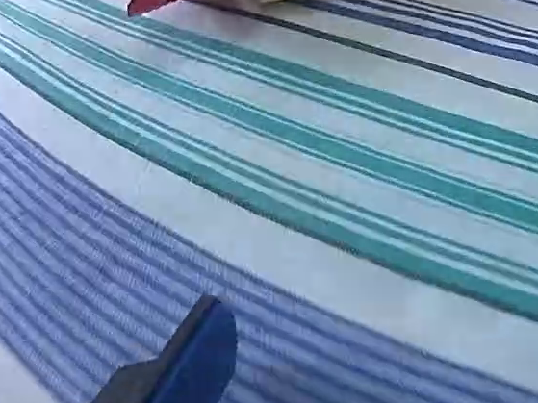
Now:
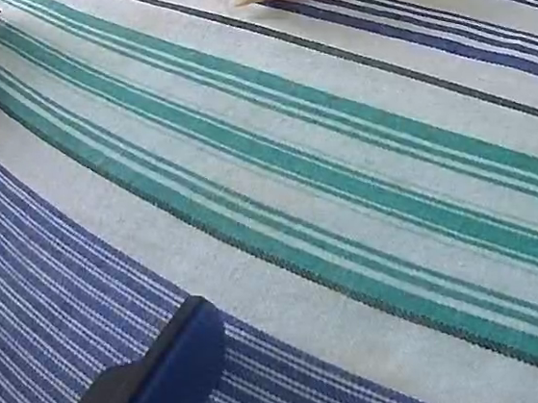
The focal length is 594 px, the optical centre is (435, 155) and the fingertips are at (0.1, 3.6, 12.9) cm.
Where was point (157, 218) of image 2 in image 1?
[191, 191]
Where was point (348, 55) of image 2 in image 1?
[371, 48]
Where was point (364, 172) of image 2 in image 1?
[384, 152]
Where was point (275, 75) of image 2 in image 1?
[302, 66]
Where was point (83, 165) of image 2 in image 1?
[120, 145]
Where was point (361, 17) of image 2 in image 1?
[382, 15]
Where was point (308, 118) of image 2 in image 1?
[333, 104]
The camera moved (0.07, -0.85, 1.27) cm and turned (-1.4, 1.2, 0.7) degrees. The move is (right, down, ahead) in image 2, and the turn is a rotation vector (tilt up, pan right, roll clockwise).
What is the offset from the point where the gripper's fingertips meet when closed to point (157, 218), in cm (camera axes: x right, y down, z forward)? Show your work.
Same point in image 1: (191, 191)
Lens distortion: too large to triangulate
Estimated depth ≈ 13.3 cm
Right of the camera ≈ -6.8 cm
Down from the camera ≈ 1.5 cm
From the fingertips = (right, down, depth) - fingertips = (-6.8, 1.5, 13.3) - (0.1, 3.6, 12.9) = (-6.9, -2.1, 0.4) cm
Would the fingertips close on that exact spot? no
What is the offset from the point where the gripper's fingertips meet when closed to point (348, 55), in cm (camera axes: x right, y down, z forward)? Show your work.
Same point in image 1: (371, 48)
Lens distortion: small
Corrected for the turn = (371, 48) rotated by (1.4, -1.2, -0.7) degrees = (357, 34)
Disparity in y = 34 - 55 = -21 px
Pixels from centre = 34 - 155 = -121 px
Depth = (focal length · move down - pixels from centre · move ahead) / disparity = (594 · (-0.85) - (-121) · 1.27) / (-21) = (-504.9 - (-153.67)) / (-21) = -351.23 / (-21) = 16.7 cm
Right of the camera = (x - centre x) · depth / focal length = (348 - 435) · 16.7 / 594 = -2.4 cm
Down from the camera = (y - centre y) · depth / focal length = (55 - 155) · 16.7 / 594 = -2.8 cm
From the fingertips = (right, down, depth) - fingertips = (-2.4, -2.8, 16.7) - (0.1, 3.6, 12.9) = (-2.5, -6.4, 3.8) cm
Would the fingertips close on that exact spot? no
